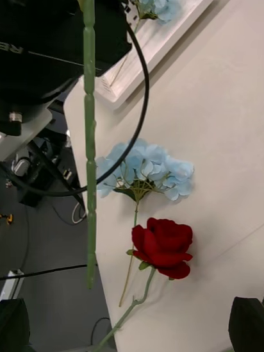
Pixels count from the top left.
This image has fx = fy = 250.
**Check whether the distance from the camera to pixel (66, 311) is below 0.7m.**
nope

**Check whether the distance from the camera to pixel (56, 247) is below 1m.**
nope

**Check whether the distance from the camera to pixel (119, 238) is below 0.34m.**
nope

**Check whether the distance from the camera to pixel (18, 172) is below 6m.**
yep

**Check whether the distance from the camera to pixel (224, 33) is below 0.4m.**
nope

